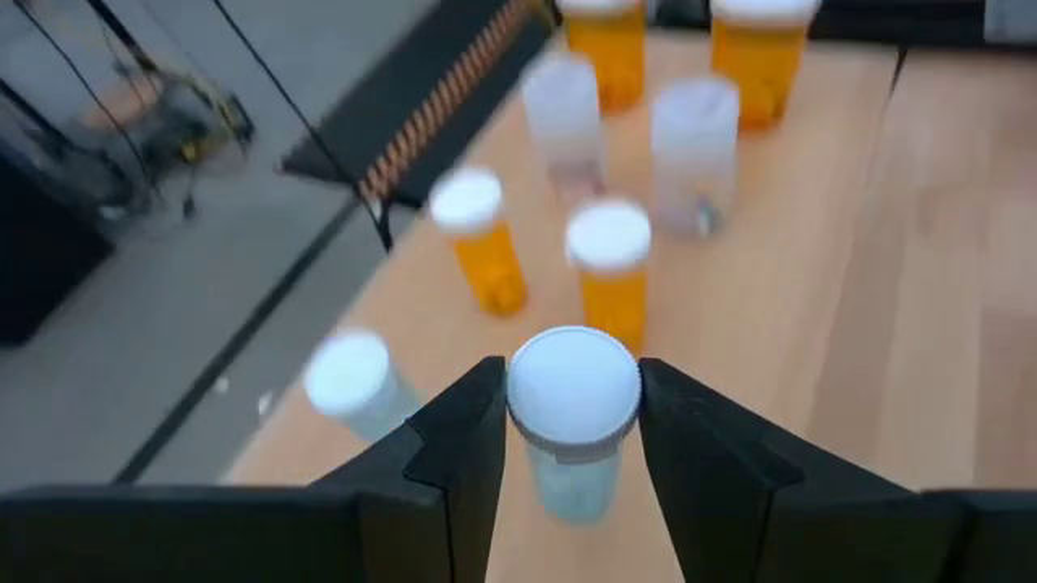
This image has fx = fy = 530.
Of the white bottle near (697, 104) and the white cap near (574, 374), is the white cap near (574, 374) the one that isn't nearer the camera?
no
Scanning this photo from bottom to top, which do you reach first, the white cap near (574, 374) or the white bottle near (697, 104)?
the white cap
Where, left or right, would the white bottle near (697, 104) be in a top-bottom flipped copy of the picture?
right
